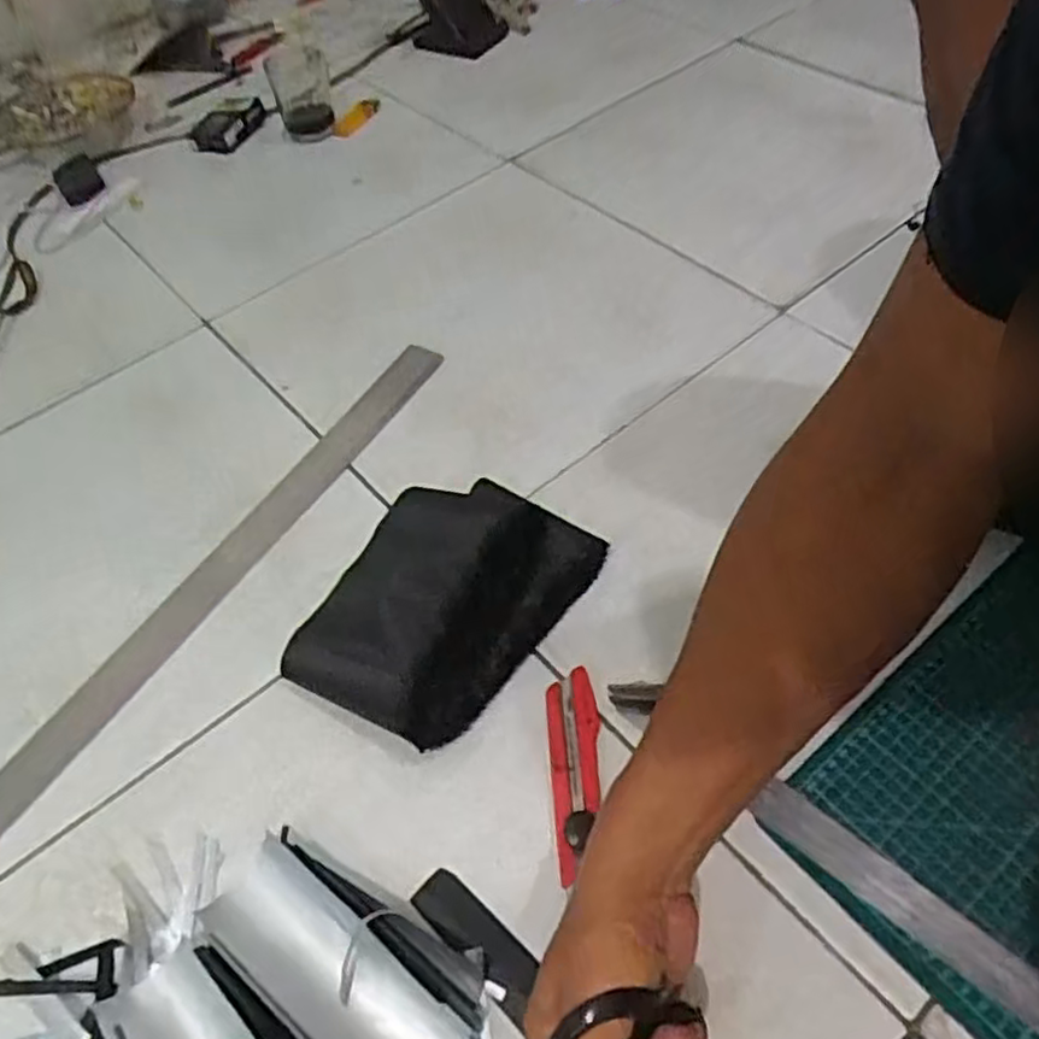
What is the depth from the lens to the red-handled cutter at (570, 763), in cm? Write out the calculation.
Opposite edges: (559, 681), (573, 884)
Actual size parallel to the image plane ≈ 12.6 cm
Size in pixels = √((573 - 559)² + (884 - 681)²) = 203 px
Focal length ≈ 810 px
Depth = focal length · actual size / size in pixels = 810 · 12.6 / 203 = 50.3 cm
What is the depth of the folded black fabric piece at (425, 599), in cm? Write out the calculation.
Opposite edges: (526, 500), (360, 718)
Actual size parallel to the image plane ≈ 19.0 cm
Size in pixels = √((526 - 360)² + (718 - 500)²) = 274 px
Depth = focal length · actual size / size in pixels = 810 · 19.0 / 274 = 56.2 cm
